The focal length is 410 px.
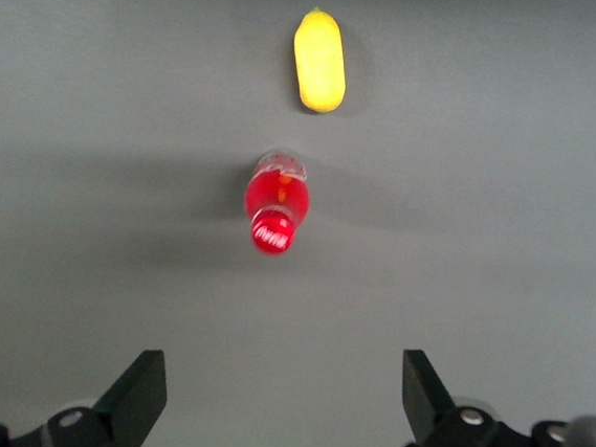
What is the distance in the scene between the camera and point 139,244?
444 mm

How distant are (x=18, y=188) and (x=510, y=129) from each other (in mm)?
518

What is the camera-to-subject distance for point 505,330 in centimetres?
49.8

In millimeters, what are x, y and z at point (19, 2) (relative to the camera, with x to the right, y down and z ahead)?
(-253, -201, 366)

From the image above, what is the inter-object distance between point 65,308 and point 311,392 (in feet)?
1.027

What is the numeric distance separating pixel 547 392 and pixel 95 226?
1.979 ft

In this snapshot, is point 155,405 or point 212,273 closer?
point 155,405

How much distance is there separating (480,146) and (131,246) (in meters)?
0.391

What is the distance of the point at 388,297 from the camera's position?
477 mm

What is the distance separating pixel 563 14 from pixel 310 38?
0.838ft

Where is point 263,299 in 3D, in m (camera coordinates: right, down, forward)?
(-0.040, 0.089, 0.472)

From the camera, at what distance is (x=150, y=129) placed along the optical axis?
0.405m

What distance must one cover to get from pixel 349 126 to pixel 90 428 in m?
0.363

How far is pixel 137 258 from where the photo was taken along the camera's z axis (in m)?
0.449

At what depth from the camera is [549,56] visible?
15.54 inches

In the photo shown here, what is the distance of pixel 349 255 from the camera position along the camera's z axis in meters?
0.457

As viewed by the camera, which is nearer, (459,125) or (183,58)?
(183,58)

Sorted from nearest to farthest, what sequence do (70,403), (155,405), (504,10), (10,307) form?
1. (155,405)
2. (504,10)
3. (10,307)
4. (70,403)

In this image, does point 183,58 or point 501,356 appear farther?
point 501,356

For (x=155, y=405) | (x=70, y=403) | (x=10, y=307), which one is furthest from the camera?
(x=70, y=403)

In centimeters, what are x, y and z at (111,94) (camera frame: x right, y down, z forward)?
(-18.2, -12.6, 39.3)

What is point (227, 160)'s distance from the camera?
41.8cm

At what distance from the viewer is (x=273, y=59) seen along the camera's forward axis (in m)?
0.387
